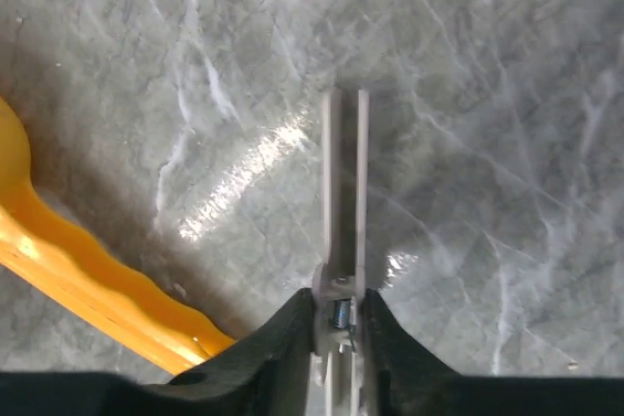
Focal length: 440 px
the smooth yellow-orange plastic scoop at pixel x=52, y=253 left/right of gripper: left
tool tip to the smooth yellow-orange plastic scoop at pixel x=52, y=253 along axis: 2.0 cm
